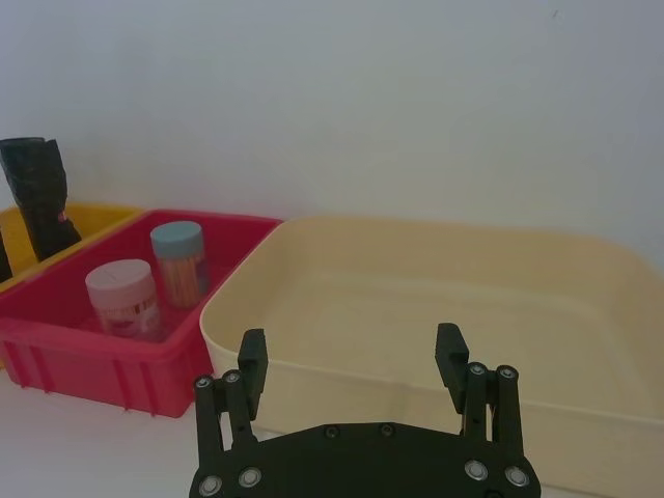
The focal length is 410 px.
[INFO] distant one of the point at (147, 253), the point at (292, 17): The point at (147, 253)
[INFO] distant one of the point at (473, 285), the point at (209, 263): The point at (209, 263)
[INFO] distant one of the point at (353, 68), the point at (289, 166): The point at (289, 166)
[INFO] depth at the point at (565, 112): 370 millimetres
[INFO] distance the point at (565, 112) to the point at (289, 166): 286 millimetres
[INFO] distance between the point at (209, 263) and the point at (353, 68): 287 millimetres
